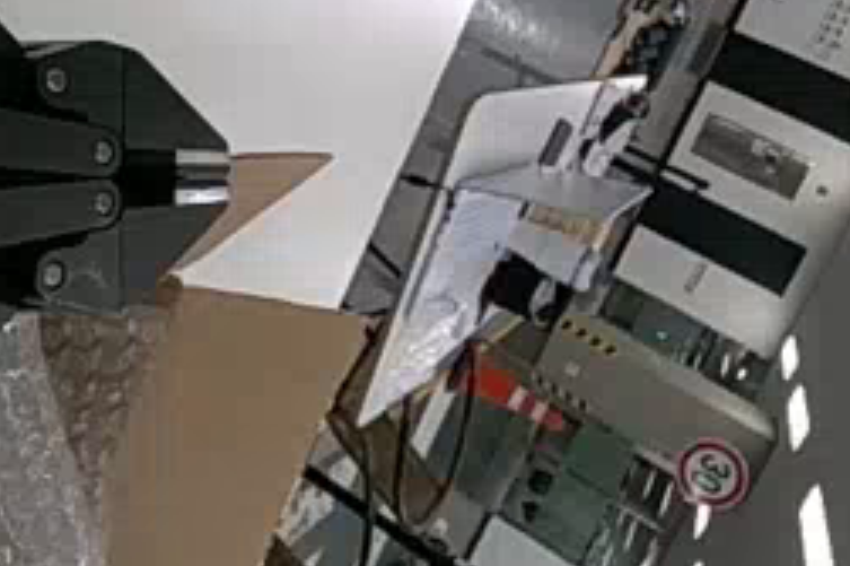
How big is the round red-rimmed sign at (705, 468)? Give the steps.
Real size ≈ 43.6 cm
Edge pixels: (687, 450), (737, 501)
Apparent size = √((737 - 687)² + (501 - 450)²) = 71 px
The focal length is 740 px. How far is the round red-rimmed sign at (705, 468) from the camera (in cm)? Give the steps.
Depth = focal length · real size / apparent size = 740 · 43.6 / 71 = 454.4 cm
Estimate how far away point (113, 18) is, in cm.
31.5
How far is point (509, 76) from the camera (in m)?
3.234
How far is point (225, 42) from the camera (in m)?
0.381
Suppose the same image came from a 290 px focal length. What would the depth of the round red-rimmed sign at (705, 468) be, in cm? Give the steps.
Depth = focal length · real size / apparent size = 290 · 43.6 / 71 = 178.1 cm
